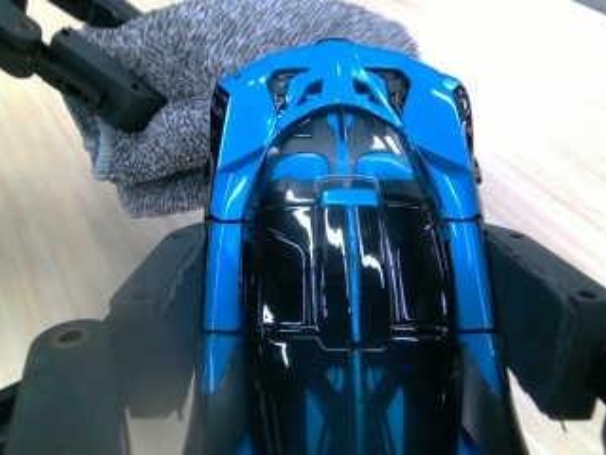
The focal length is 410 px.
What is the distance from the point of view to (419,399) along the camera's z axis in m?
0.074

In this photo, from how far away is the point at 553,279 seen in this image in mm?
69

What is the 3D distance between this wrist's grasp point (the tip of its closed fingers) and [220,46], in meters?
0.084

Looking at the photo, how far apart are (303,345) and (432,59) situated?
11.74 inches

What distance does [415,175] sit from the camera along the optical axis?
8.4 centimetres

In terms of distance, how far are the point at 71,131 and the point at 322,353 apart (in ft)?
0.932

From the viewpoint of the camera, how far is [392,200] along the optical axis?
82 millimetres

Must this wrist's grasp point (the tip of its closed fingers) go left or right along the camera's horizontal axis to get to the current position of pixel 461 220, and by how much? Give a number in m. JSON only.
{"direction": "right", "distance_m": 0.023}

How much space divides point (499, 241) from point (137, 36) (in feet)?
0.447

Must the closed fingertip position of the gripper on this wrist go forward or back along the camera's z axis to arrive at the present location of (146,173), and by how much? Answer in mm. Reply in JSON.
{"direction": "forward", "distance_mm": 42}

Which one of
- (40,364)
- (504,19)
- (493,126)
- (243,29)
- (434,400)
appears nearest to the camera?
(40,364)

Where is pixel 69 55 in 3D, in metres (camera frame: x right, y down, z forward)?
(-0.078, -0.057, 0.136)

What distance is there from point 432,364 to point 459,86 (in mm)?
61

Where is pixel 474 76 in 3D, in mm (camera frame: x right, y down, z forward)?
(126, -111, 301)

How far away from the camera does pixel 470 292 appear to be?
79mm

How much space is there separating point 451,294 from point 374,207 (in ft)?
0.073

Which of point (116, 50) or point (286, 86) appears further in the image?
point (116, 50)

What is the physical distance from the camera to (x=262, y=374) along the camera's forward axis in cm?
7.6

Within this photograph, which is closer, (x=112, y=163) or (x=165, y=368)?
(x=165, y=368)

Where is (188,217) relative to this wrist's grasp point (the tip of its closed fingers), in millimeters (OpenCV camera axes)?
(-77, -13, 130)

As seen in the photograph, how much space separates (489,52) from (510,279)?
0.297 m

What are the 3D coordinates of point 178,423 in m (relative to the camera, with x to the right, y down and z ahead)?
(-0.055, 0.087, 0.181)

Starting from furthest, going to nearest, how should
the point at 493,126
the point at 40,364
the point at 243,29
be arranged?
1. the point at 493,126
2. the point at 243,29
3. the point at 40,364

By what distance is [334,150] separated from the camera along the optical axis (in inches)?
3.37

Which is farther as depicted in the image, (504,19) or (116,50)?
(504,19)

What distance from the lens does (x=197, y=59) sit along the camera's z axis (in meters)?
0.144

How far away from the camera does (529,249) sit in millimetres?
80
